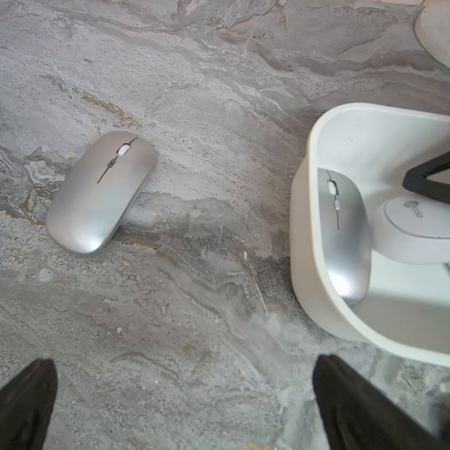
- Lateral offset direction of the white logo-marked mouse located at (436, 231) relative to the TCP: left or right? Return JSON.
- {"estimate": "right"}
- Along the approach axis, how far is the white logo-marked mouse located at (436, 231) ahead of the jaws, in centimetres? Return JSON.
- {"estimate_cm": 9.0}
